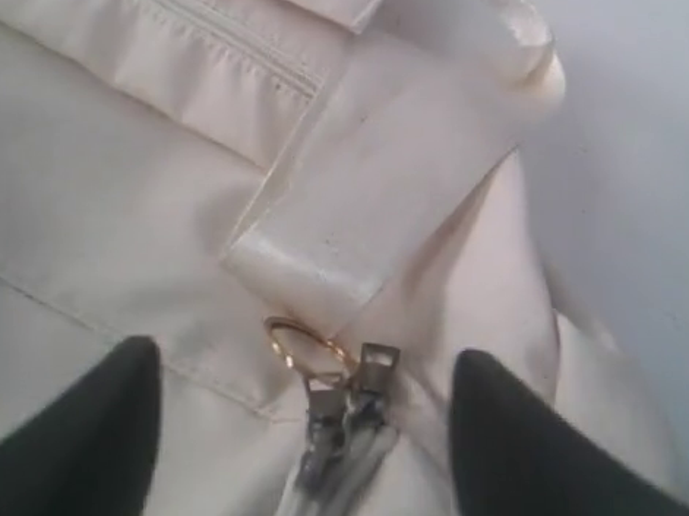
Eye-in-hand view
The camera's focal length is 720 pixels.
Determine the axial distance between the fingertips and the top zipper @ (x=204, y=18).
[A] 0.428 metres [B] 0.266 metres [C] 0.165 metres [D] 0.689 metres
C
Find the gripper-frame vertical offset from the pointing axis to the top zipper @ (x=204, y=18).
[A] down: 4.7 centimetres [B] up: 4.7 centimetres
B
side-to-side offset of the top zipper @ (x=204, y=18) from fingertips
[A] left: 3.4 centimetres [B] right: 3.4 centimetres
A
